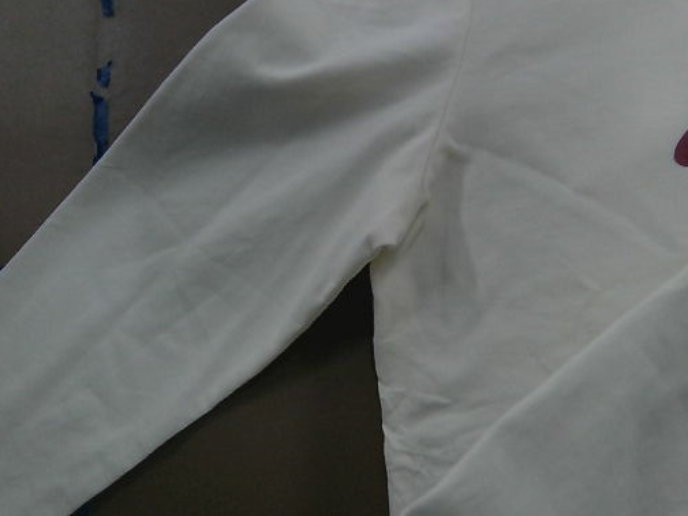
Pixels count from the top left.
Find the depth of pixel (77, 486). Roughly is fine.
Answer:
32 cm
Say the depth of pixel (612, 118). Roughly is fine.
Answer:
26 cm
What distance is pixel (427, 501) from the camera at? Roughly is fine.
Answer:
20 cm
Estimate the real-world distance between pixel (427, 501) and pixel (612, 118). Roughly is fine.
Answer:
17 cm
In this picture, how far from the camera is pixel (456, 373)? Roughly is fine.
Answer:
27 cm
